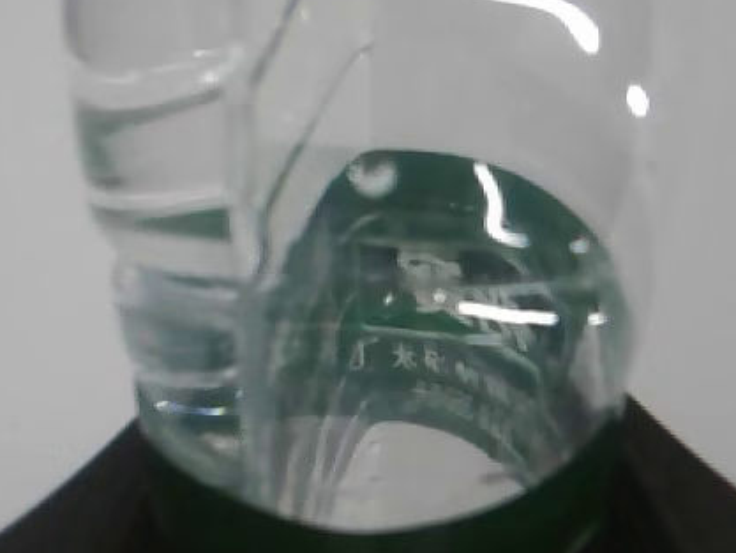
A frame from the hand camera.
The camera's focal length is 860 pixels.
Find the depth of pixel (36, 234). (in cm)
42.7 cm
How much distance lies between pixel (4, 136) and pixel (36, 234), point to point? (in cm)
5.5 cm
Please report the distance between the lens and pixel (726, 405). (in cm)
36.6 cm
